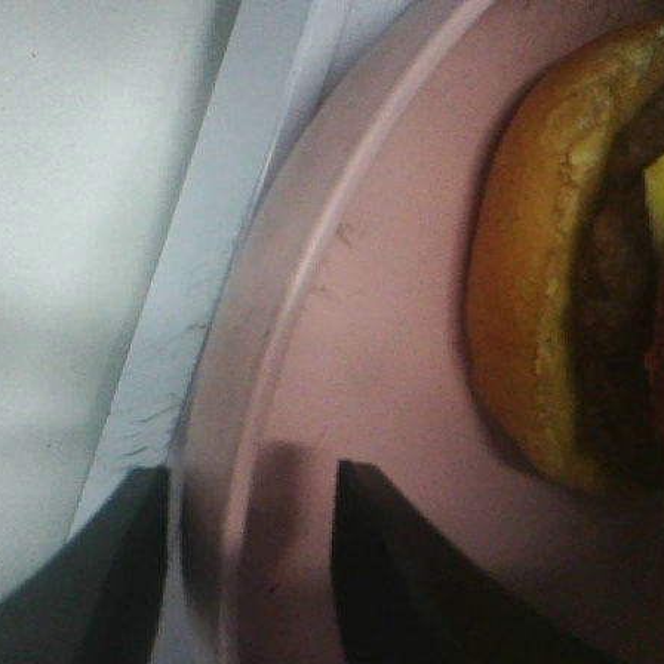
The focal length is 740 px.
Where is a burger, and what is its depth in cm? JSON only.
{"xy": [596, 277], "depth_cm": 14.5}
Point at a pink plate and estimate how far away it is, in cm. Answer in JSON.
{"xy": [335, 359], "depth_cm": 14.6}
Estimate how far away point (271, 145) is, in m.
0.14
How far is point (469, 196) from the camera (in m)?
0.16
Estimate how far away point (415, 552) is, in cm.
8.9
